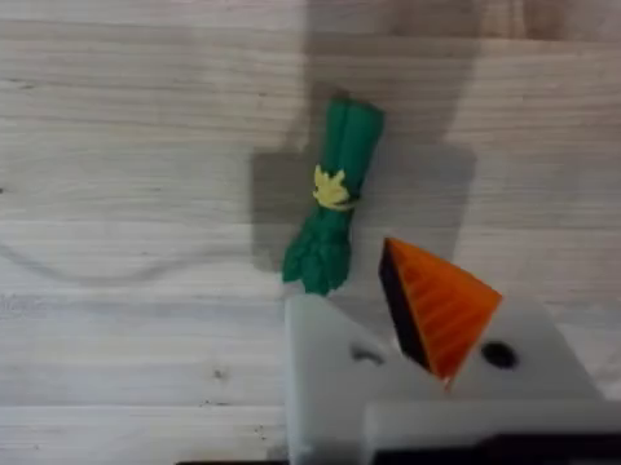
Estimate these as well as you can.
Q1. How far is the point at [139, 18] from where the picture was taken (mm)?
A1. 185 millimeters from the camera.

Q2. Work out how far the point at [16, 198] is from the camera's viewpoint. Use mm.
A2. Estimated at 216 millimeters.

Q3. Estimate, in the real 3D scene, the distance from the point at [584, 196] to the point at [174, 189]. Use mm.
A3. ~205 millimeters

